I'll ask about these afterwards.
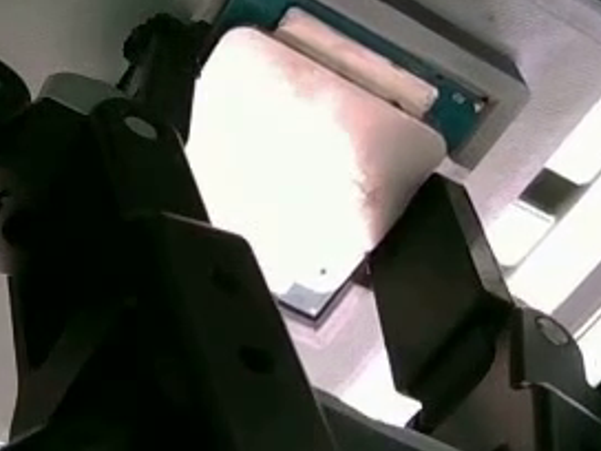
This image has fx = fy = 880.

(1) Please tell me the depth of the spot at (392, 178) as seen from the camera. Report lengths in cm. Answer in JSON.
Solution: {"answer_cm": 15.0}
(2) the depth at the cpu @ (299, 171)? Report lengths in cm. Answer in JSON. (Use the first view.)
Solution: {"answer_cm": 14.9}
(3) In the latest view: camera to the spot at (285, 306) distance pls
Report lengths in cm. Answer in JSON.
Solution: {"answer_cm": 17.0}
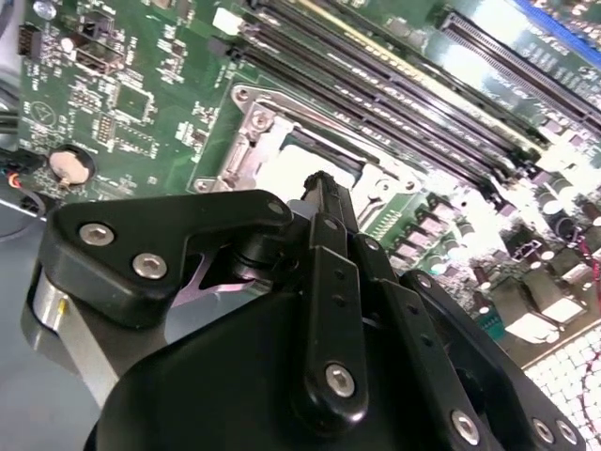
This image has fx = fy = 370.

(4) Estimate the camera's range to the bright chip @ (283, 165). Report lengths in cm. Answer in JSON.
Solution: {"answer_cm": 18.4}
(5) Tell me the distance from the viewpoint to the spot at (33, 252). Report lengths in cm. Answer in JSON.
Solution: {"answer_cm": 20.0}
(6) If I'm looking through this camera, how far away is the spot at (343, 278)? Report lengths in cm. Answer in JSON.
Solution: {"answer_cm": 9.4}
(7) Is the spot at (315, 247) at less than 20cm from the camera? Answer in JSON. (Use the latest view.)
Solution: {"answer": true}
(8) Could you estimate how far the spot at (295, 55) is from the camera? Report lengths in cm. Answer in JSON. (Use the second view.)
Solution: {"answer_cm": 15.6}
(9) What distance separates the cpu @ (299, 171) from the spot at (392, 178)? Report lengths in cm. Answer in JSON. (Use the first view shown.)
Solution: {"answer_cm": 1.6}
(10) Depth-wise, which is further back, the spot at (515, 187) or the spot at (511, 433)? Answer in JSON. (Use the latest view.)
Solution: {"answer": "spot at (515, 187)"}
